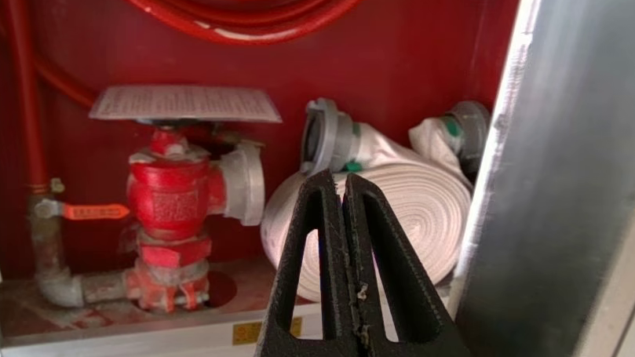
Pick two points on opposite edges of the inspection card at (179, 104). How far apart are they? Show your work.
True size ≈ 20.4 cm
Opposite edges: (93, 104), (273, 104)
Size in the image = 273 - 93 = 180 px
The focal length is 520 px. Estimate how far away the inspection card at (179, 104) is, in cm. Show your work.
Depth = focal length × true size / size in the image = 520 × 20.4 / 180 = 58.9 cm
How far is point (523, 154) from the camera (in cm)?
64.0
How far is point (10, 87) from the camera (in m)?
0.61
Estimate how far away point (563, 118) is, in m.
0.59
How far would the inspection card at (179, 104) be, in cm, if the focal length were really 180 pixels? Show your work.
Depth = focal length × true size / size in the image = 180 × 20.4 / 180 = 20.4 cm
